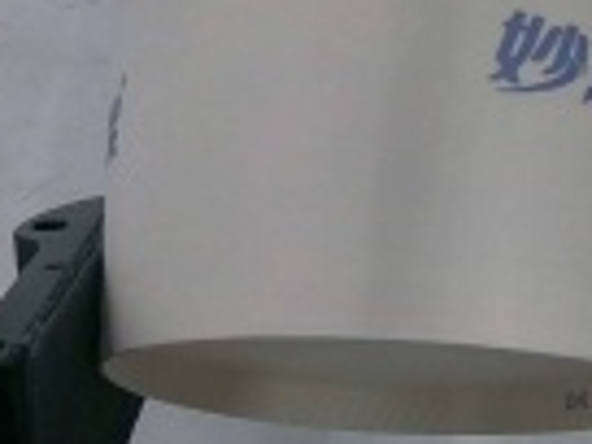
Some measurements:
The picture puts the surface at (280, 111) at a depth of 6.4 cm.
Along the camera's viewing axis, the surface at (285, 141) is 6.3 cm out.
From where the picture was taken, the surface at (367, 93) is about 6.2 cm away.
